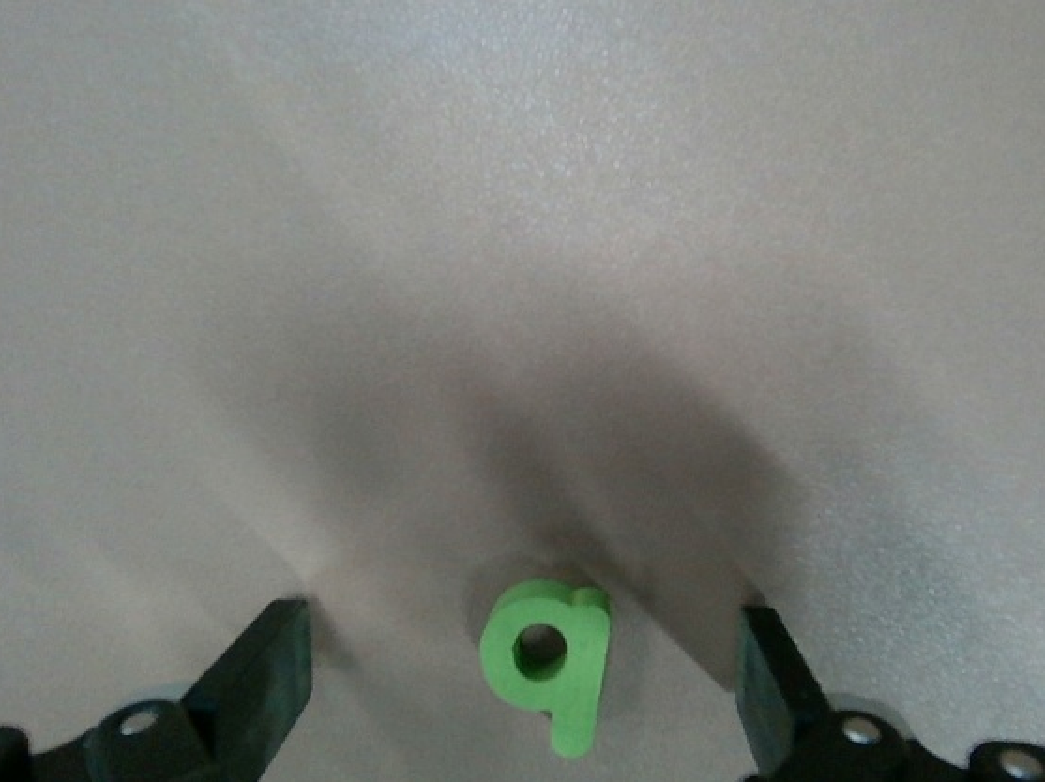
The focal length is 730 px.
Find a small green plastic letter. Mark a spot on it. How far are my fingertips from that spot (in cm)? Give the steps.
Where the fingertips would meet: at (525, 641), depth ≈ 16.4 cm
Small green plastic letter: at (561, 687), depth ≈ 14.0 cm
Forward = object depth - fingertip depth = 14.0 - 16.4 = -2.4 cm
Right of the fingertips ≈ 0.9 cm
Down from the fingertips ≈ 0.0 cm
Distance = √(forward² + right² + down²) = √((-2.4)² + 0.9² + 0.0²) = 2.6 cm
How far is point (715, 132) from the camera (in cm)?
13.1
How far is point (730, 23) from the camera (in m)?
0.128
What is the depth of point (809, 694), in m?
0.116
